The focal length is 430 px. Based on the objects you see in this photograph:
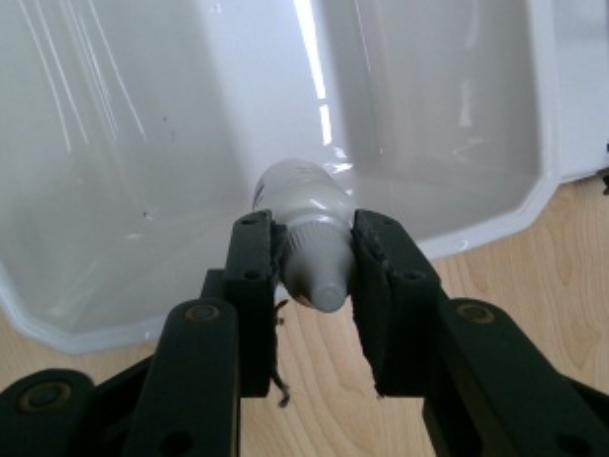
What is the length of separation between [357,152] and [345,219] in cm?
15.0

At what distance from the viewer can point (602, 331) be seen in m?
0.313

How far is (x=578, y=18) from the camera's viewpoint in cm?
22.8

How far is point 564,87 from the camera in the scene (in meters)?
0.235

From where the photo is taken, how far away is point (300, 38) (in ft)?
0.774

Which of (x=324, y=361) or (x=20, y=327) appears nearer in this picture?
(x=20, y=327)

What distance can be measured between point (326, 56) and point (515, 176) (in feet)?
0.432

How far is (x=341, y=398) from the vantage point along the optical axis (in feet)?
0.967

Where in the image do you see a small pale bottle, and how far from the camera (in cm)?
(310, 235), 9.9 cm

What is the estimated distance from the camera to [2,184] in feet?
0.436

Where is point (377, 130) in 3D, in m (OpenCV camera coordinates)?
(0.042, -0.057, 0.252)

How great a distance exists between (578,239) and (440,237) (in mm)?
205

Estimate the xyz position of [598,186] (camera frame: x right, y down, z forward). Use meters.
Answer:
(0.188, -0.027, 0.285)

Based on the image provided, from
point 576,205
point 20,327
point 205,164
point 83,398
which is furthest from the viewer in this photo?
point 576,205

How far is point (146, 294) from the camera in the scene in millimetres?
159

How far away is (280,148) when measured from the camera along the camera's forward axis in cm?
24.8

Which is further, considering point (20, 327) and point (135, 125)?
point (135, 125)

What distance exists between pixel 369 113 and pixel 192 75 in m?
0.103
